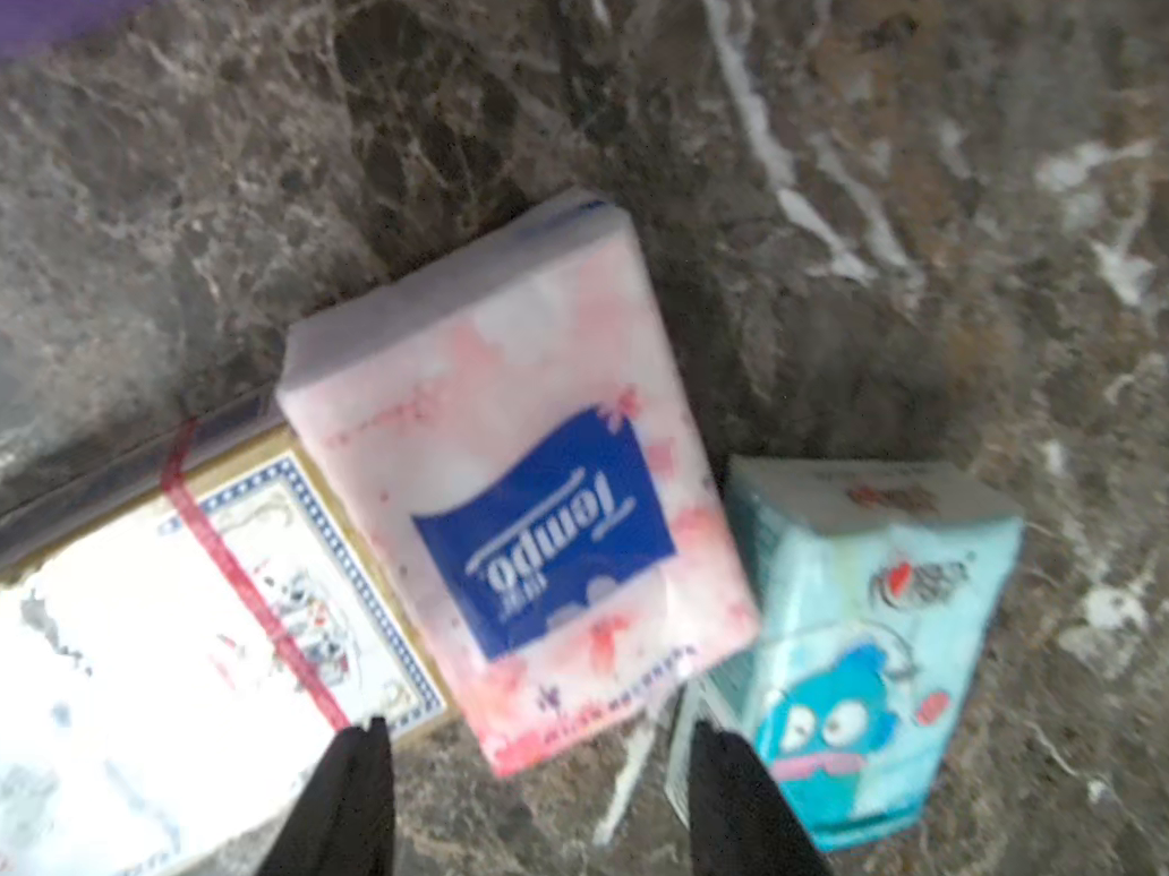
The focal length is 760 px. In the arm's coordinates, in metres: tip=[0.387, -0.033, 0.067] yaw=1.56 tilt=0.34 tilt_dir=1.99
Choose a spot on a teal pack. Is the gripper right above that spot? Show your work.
Teal pack: at (877, 550)
Going straight down, the gripper lands at: (513, 641)
Gap right in the picture ≈ 0.064 m
Gap up in the picture ≈ 0.004 m
Picture right, in the arm's axes = (cos(yaw), sin(yaw)) = (cos(1.56), sin(1.56)) = (0.011, 1.000)
Picture up, in the arm's axes = (-sin(yaw), cos(yaw)) = (-1.000, 0.011)
Move = gap right * picture right + gap up * picture up = 0.064 * (0.011, 1.000) + 0.004 * (-1.000, 0.011) = (-0.003, 0.064) m
Goal = tip + move = (0.387, -0.033) + (-0.003, 0.064) = (0.384, 0.031) m
Distance to move = sqrt((-0.003)^2 + 0.064^2) = 0.064 m
Lined up (within 0.02 m)? 0.064 >= 0.02, so no
